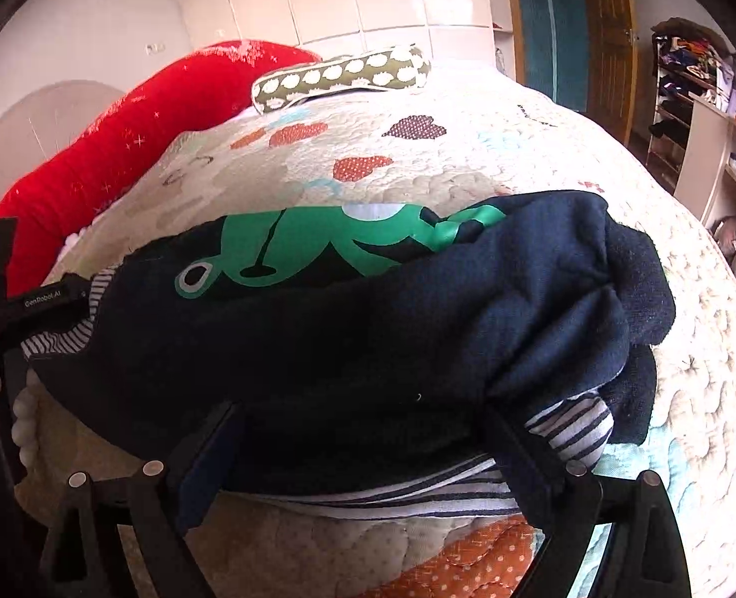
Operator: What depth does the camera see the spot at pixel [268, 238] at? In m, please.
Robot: Roughly 0.158 meters.
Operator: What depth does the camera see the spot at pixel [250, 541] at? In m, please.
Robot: Roughly 0.078 meters.
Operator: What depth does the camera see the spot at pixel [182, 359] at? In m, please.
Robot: Roughly 0.119 meters.
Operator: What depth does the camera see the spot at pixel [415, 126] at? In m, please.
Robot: Roughly 0.308 meters.
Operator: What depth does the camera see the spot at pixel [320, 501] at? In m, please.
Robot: Roughly 0.083 meters.
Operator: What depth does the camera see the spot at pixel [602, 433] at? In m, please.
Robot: Roughly 0.070 meters.
